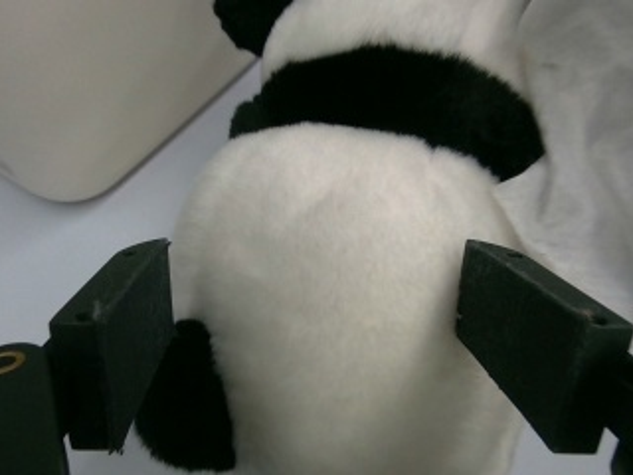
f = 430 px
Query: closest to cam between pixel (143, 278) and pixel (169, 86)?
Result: pixel (143, 278)
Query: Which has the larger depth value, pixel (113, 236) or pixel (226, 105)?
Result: pixel (226, 105)
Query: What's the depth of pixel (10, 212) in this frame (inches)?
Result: roughly 8.9 in
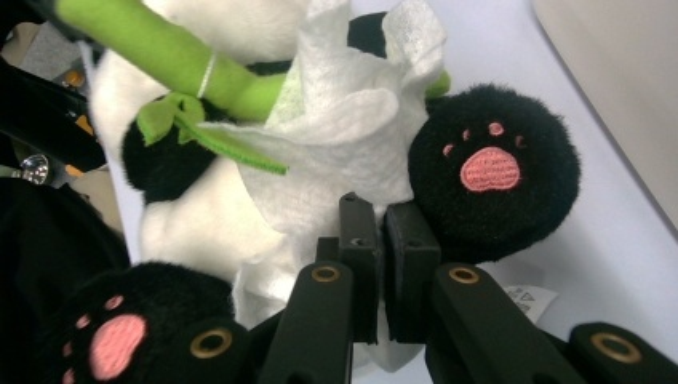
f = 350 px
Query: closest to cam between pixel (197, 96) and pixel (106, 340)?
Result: pixel (106, 340)
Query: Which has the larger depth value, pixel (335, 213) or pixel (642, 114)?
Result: pixel (642, 114)
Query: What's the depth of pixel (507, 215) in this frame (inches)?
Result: roughly 3.9 in
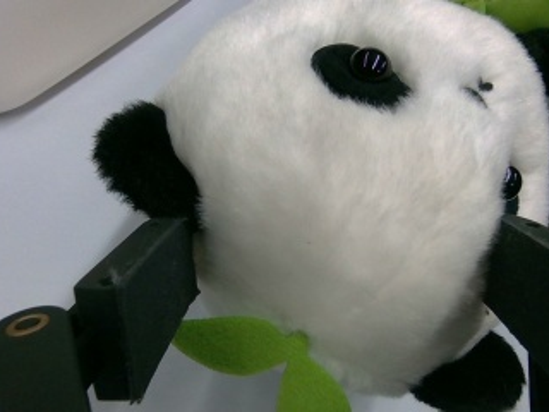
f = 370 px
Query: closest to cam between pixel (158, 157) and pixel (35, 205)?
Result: pixel (158, 157)
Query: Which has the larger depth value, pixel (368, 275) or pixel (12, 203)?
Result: pixel (12, 203)
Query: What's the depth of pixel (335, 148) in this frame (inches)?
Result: roughly 3.0 in
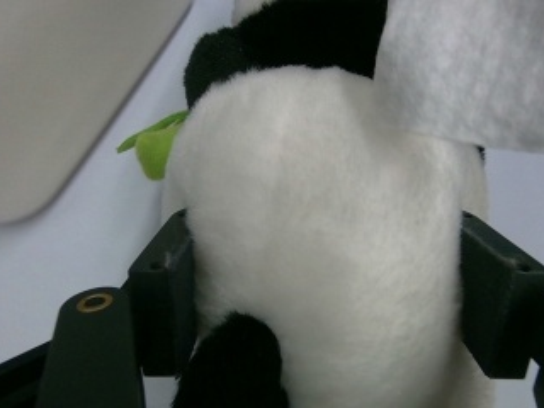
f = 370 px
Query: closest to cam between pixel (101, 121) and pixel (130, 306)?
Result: pixel (130, 306)
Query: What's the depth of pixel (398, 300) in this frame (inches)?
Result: roughly 3.0 in
